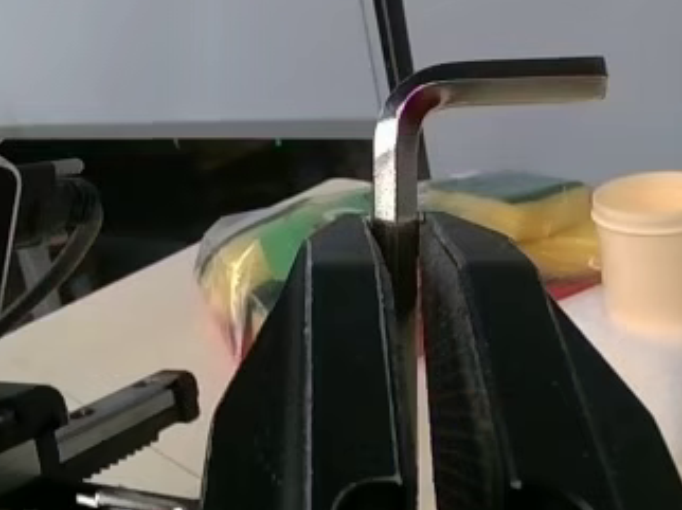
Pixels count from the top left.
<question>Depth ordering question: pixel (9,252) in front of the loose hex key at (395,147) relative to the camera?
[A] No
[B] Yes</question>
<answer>A</answer>
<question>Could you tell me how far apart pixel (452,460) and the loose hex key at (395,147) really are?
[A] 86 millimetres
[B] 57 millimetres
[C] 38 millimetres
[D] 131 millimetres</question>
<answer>C</answer>
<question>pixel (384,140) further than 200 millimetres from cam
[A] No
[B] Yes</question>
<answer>A</answer>
